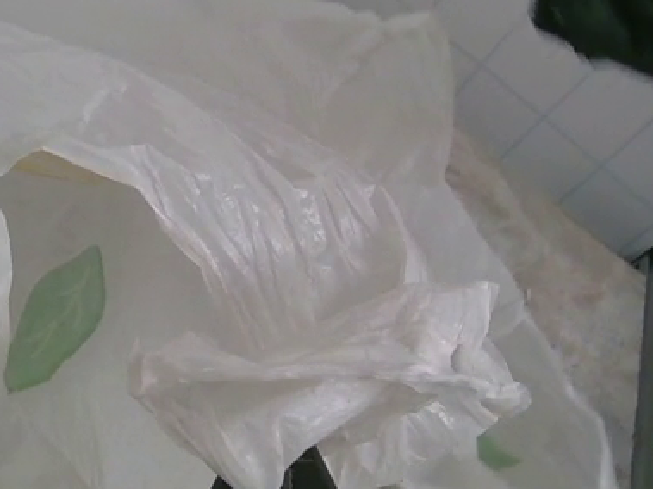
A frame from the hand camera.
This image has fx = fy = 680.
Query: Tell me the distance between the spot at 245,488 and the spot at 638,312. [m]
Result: approximately 0.519 m
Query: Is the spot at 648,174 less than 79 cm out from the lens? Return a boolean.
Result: true
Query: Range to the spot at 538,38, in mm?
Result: approximately 574 mm
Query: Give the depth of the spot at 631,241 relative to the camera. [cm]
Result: approximately 64.2 cm
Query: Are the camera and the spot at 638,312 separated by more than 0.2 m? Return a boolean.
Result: true
